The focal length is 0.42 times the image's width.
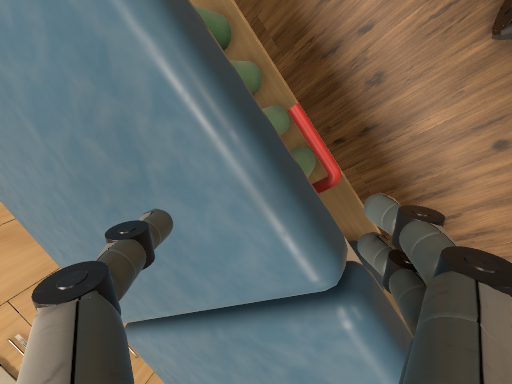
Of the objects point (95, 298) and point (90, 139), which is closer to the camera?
point (95, 298)

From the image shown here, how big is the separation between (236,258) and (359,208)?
1.598ft

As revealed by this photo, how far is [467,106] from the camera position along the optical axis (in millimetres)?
632

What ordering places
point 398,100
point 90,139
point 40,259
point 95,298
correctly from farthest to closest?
point 40,259
point 398,100
point 90,139
point 95,298

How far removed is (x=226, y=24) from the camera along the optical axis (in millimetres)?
545

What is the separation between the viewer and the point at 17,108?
30.1 centimetres

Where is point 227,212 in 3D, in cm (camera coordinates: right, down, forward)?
(-2.7, 2.0, 21.9)

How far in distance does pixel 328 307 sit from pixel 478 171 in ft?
2.521

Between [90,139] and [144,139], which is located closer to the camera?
[144,139]

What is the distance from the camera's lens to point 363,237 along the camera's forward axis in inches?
4.88

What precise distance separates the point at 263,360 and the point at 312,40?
2.737 ft

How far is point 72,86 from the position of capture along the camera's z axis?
235mm

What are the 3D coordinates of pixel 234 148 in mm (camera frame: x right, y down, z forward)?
(-18, -36, 190)

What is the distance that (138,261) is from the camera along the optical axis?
96mm

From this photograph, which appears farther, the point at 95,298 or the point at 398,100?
the point at 398,100

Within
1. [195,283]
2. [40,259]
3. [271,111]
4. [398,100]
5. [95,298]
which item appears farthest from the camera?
[40,259]

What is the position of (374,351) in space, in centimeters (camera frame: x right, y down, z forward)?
(11.6, 15.6, 22.2)

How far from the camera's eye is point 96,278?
0.243 feet

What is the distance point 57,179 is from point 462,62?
93.7cm

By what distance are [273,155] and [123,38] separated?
0.154m

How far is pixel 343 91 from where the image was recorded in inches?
29.23

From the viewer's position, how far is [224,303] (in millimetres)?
298

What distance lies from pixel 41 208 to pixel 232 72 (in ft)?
1.477
